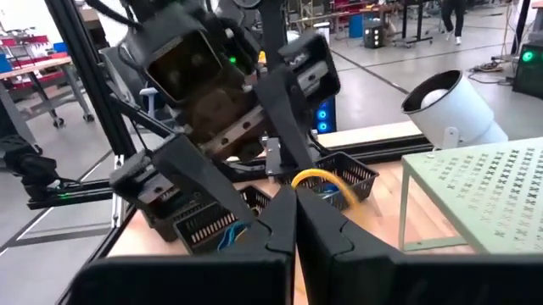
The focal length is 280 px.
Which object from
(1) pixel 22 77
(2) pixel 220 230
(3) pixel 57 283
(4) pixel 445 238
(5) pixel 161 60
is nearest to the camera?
(5) pixel 161 60

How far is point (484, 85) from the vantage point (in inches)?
127.15

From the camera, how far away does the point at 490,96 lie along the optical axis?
2.93 metres

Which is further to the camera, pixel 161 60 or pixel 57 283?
pixel 57 283

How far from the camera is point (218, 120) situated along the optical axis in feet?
0.67

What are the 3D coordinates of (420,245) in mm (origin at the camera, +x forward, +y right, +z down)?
(394, 216, 136)

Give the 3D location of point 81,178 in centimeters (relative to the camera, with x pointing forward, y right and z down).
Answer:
(265.1, -182.3, 26.7)

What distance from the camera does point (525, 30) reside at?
3.30m

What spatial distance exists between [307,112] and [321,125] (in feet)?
7.54

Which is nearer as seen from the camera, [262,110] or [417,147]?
[262,110]

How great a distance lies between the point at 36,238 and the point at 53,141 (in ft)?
7.92

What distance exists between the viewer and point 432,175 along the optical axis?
290 millimetres

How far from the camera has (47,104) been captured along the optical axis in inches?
149.98

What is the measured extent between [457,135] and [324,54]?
1.171ft

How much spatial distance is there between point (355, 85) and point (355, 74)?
0.57 m

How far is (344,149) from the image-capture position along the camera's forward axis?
2.144 feet

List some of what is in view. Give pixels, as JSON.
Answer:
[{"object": "yellow rubber band", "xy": [316, 173]}]

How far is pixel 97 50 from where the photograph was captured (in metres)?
0.54
